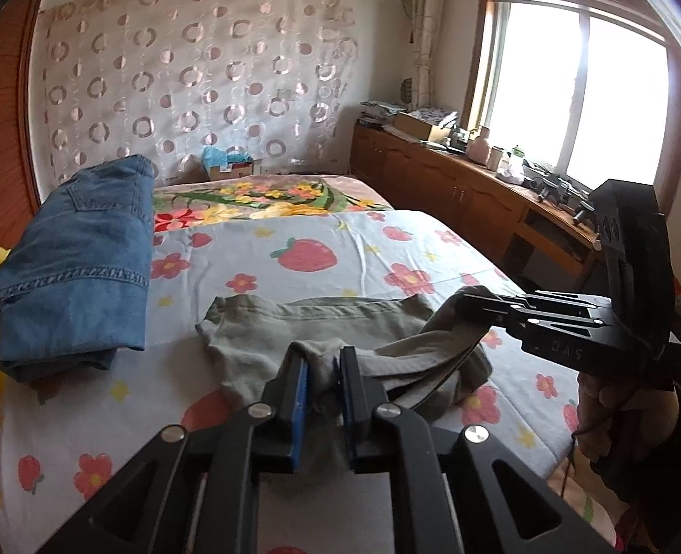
how far is it point (315,353) to the small box at (231,169)
I need it in cm. Digits only. Answer: 183.3
Less than 30 centimetres from the camera: is that where point (195,417) is? Answer: Yes
farther from camera: the flowered bed sheet at (311,251) or the small box at (231,169)? Answer: small box
I want to know how far point (255,244) is from the camera. I need it in cm. Digits only. Answer: 36.6
